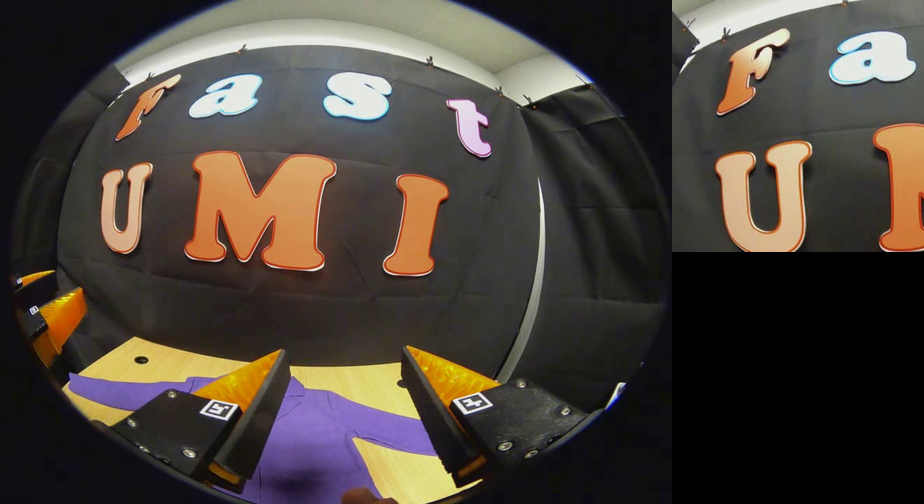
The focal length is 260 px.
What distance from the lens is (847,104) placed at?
2.164 ft

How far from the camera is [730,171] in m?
0.744

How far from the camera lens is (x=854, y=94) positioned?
2.185ft

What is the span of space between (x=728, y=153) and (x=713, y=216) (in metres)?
0.222

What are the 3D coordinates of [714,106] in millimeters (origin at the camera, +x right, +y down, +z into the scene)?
(-319, -97, 913)

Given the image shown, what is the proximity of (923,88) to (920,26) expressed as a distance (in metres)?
0.275

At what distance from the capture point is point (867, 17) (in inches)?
30.93

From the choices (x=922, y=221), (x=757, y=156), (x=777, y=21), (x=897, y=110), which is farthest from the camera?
(x=777, y=21)

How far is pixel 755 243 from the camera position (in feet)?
2.063

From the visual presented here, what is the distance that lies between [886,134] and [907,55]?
296mm

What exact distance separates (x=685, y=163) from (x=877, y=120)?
0.659 metres

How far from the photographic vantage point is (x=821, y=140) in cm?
64.2

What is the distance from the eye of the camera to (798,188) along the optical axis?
61.2cm

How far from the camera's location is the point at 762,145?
726 millimetres

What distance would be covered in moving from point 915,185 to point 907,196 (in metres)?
0.032

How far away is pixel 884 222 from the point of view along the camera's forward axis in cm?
50.4

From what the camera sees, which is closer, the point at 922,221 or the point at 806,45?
the point at 922,221

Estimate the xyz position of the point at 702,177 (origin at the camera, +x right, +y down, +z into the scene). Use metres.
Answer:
(-0.332, 0.163, 0.798)

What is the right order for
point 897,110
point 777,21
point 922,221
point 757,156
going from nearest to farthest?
point 922,221, point 897,110, point 757,156, point 777,21

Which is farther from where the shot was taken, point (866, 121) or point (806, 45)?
point (806, 45)

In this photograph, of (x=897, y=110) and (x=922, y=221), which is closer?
(x=922, y=221)

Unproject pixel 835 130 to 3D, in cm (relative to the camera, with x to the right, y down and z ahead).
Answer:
(9.5, 1.3, 64.1)

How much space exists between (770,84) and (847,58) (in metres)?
0.255
